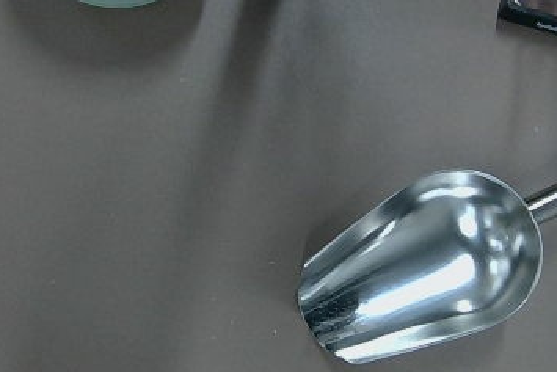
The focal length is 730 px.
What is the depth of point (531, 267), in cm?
43.2
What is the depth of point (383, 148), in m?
0.485
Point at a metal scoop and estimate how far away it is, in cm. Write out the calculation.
Location: (441, 262)
Endpoints: (460, 169), (516, 309)
Apparent size = √((516 - 460)² + (309 - 169)²) = 151 px
Real size ≈ 9.0 cm
Depth = focal length × real size / apparent size = 730 × 9.0 / 151 = 43.5 cm
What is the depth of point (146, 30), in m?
0.491
